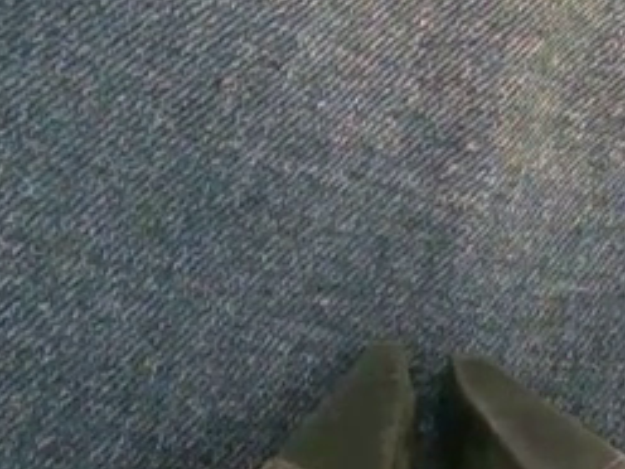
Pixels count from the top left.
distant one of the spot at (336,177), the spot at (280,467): spot at (336,177)
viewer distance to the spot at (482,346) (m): 0.11
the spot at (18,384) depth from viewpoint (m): 0.10
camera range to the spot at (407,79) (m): 0.11
